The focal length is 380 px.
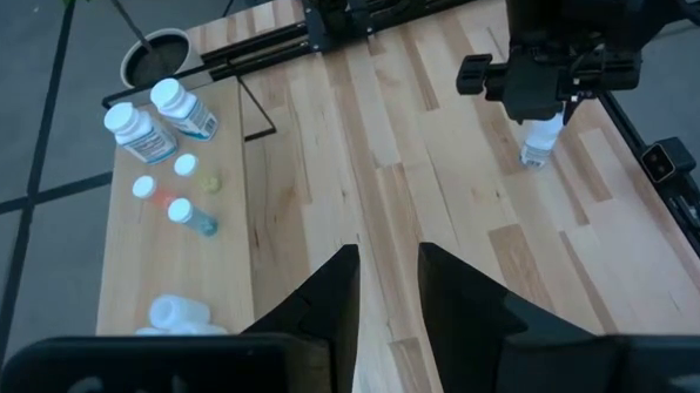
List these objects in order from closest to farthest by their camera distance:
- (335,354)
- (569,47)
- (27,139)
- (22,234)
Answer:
(335,354)
(569,47)
(22,234)
(27,139)

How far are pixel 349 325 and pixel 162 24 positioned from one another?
8.475 ft

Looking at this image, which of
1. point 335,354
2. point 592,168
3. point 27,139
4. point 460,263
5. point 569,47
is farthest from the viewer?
point 27,139

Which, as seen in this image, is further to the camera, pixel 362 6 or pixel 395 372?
pixel 362 6

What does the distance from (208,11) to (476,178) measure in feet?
6.981

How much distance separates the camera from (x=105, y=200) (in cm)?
173.5

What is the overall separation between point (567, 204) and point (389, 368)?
0.334 m

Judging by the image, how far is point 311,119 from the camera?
69.0 cm

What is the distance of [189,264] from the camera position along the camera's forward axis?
1.481 feet

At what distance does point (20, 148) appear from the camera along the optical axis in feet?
6.633

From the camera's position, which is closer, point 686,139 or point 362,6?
point 362,6

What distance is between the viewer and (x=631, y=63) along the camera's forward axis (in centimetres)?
36.4

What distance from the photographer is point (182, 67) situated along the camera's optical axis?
0.612 m

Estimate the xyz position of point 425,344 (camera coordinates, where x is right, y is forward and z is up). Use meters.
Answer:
(0.099, 0.496, -0.194)

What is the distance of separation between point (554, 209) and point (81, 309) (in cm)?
174.5

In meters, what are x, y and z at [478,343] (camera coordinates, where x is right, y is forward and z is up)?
(0.023, 0.067, -0.026)

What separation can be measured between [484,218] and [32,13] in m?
3.363

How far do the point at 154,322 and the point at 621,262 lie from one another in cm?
55.3

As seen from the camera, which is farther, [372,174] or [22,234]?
[22,234]

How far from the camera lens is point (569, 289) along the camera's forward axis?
19.14 inches

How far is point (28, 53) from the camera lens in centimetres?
238.9

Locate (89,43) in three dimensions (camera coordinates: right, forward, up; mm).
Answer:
(-1578, 2290, 927)

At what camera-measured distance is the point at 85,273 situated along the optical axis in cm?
159.2
